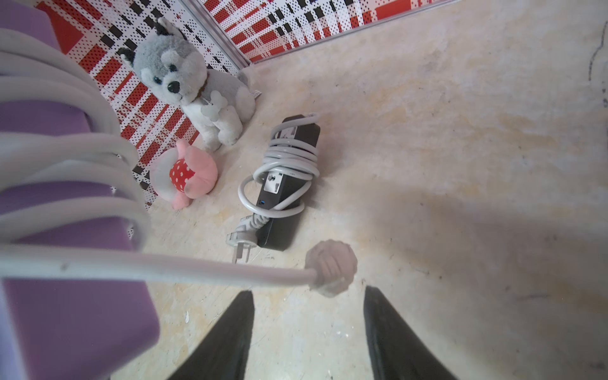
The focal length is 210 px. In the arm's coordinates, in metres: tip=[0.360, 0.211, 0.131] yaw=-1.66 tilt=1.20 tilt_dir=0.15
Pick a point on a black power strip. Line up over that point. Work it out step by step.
Black power strip: at (275, 235)
Spot straight below the gripper: (383, 336)
Error right in the picture ≈ -0.095 m
Error up in the picture ≈ 0.094 m
Picture right, in the arm's axes = (cos(yaw), sin(yaw)) = (cos(-1.66), sin(-1.66)) = (-0.089, -0.996)
Picture up, in the arm's axes = (-sin(yaw), cos(yaw)) = (0.996, -0.089)
Move = error right · picture right + error up · picture up = -0.095 · (-0.089, -0.996) + 0.094 · (0.996, -0.089) = (0.102, 0.086) m
Goal = tip + move = (0.360, 0.211) + (0.102, 0.086) = (0.462, 0.297) m
Distance to move = √(0.102² + 0.086²) = 0.133 m
Lined up before moving (within 0.02 m)? 0.133 ≥ 0.02, so no
